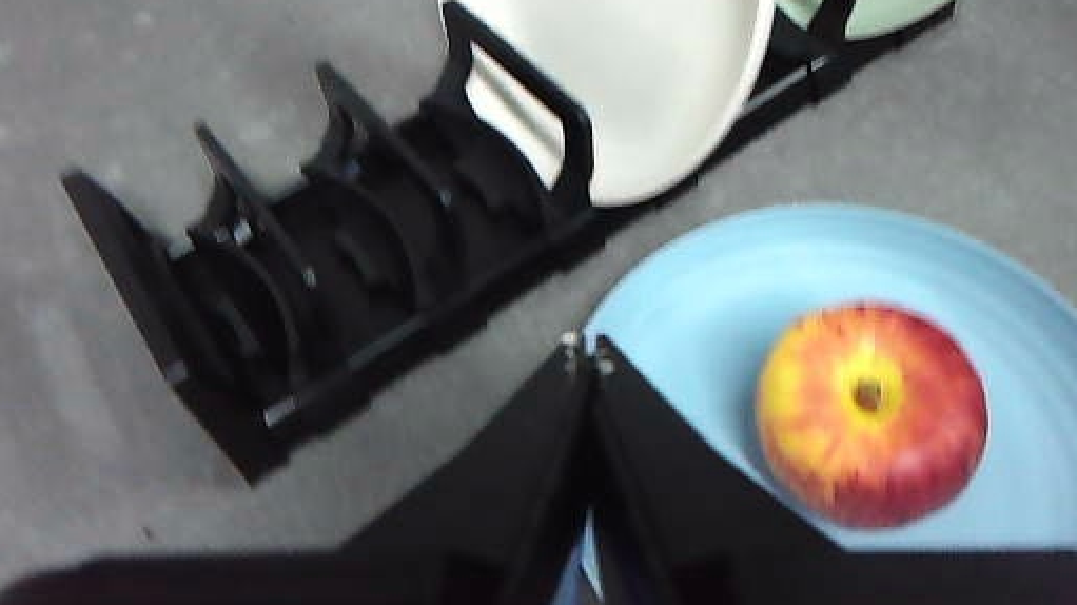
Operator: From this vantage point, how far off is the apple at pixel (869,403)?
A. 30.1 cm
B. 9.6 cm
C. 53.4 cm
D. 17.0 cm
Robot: A
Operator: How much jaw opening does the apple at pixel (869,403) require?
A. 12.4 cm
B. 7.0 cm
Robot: B
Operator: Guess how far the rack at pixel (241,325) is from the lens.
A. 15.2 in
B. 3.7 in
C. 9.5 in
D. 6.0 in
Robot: A
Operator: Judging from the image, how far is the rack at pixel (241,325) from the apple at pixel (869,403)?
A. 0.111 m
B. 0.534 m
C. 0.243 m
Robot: C
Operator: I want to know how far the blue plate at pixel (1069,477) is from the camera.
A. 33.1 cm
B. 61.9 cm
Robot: A
